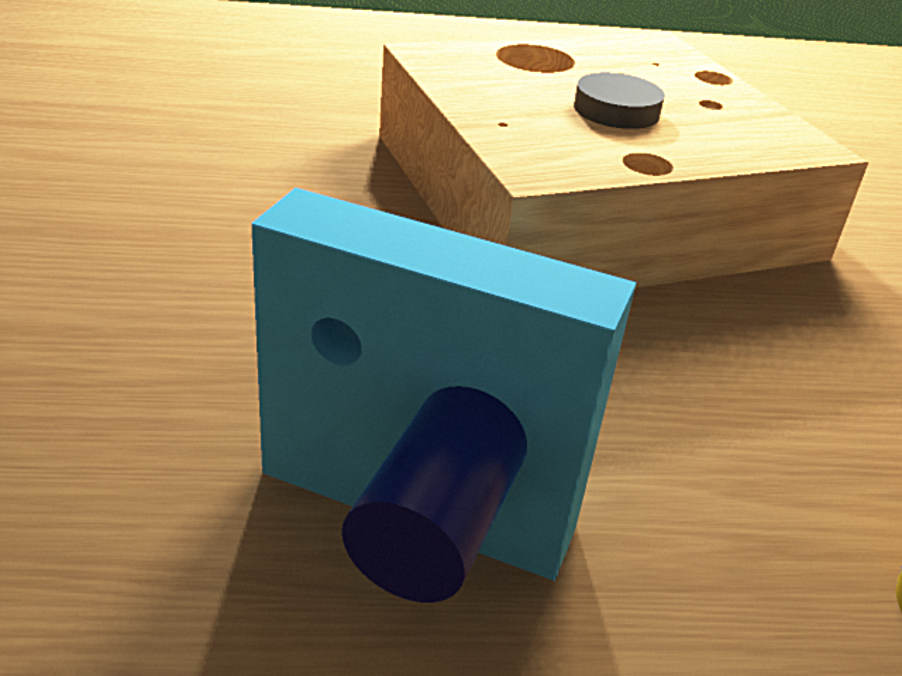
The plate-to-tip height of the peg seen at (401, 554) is 5 cm.
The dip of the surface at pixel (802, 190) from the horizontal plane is 90 degrees.
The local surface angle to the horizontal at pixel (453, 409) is 12 degrees.
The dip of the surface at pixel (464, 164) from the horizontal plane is 90 degrees.
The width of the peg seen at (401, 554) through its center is 3 cm.
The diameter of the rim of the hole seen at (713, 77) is 2 cm.
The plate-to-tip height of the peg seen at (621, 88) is 1 cm.
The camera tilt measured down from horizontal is 36 degrees.
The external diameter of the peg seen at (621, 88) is 4 cm.
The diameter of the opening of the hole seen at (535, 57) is 5 cm.
